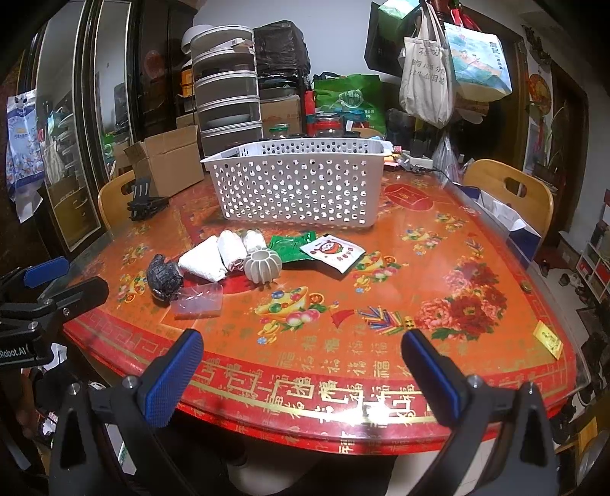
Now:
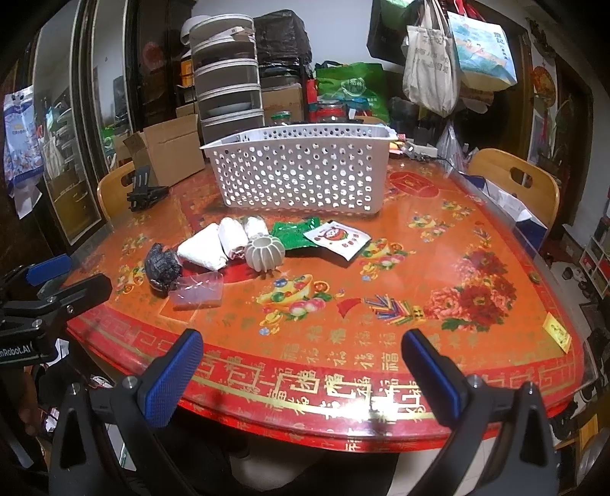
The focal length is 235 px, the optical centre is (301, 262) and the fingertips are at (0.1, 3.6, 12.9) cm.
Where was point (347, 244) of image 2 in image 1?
[342, 257]
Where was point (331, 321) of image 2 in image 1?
[325, 331]
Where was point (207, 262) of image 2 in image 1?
[207, 273]
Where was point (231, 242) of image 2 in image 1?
[231, 255]
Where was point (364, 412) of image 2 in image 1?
[357, 416]
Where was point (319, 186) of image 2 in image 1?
[316, 200]
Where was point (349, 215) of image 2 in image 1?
[344, 229]
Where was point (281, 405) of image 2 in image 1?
[278, 410]
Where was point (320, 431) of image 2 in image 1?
[315, 434]
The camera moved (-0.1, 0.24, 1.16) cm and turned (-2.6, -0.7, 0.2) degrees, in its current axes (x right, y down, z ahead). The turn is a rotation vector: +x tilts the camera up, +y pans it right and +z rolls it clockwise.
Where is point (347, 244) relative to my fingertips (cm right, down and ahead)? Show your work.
Same point in image 1: (342, 257)
Lens distortion: small
Corrected for the turn = (342, 257) rotated by (2.6, 0.7, -0.2) degrees = (345, 246)
Shift in x = 345 − 347 = -2 px, too small to triangulate
Estimated depth ≈ 26.8 cm
Right of the camera = (x − centre x) × depth / focal length = (347 − 301) × 26.8 / 235 = 5.2 cm
Down from the camera = (y − centre y) × depth / focal length = (244 − 262) × 26.8 / 235 = -2.1 cm
From the fingertips = (right, down, depth) − fingertips = (5.2, -2.1, 26.8) − (0.1, 3.6, 12.9) = (5.1, -5.7, 13.9) cm
Would closing now pinch that exact spot? no
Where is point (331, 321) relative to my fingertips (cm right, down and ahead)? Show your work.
Same point in image 1: (325, 331)
Lens distortion: small
Corrected for the turn = (325, 331) rotated by (2.6, 0.7, -0.2) degrees = (328, 320)
Shift in x = 328 − 331 = -3 px, too small to triangulate
Estimated depth ≈ 20.5 cm
Right of the camera ≈ 2.7 cm
Down from the camera ≈ 5.4 cm
From the fingertips = (right, down, depth) − fingertips = (2.7, 5.4, 20.5) − (0.1, 3.6, 12.9) = (2.6, 1.8, 7.6) cm
Would closing now pinch that exact spot? no
